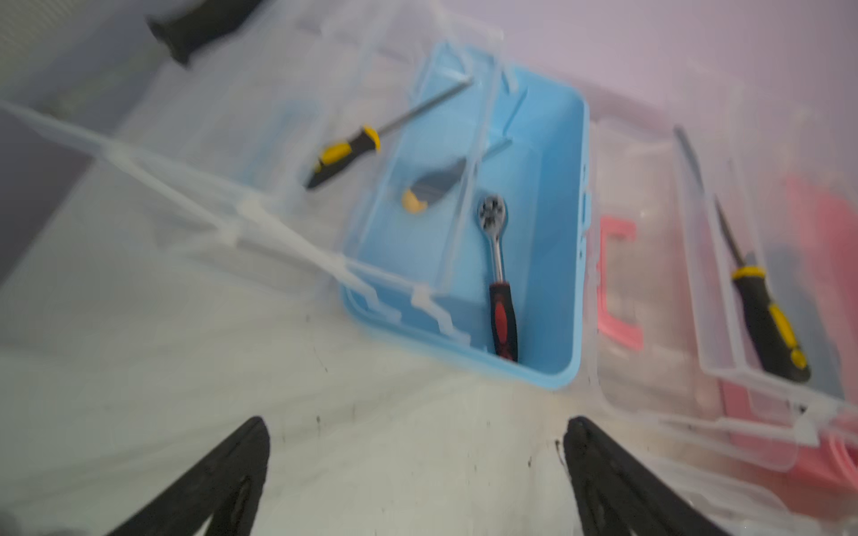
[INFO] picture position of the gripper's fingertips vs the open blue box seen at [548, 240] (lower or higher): lower
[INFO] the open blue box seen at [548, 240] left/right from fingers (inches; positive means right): 4.4
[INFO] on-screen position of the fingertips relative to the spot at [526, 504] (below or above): above
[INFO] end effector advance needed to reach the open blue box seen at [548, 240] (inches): 7.4
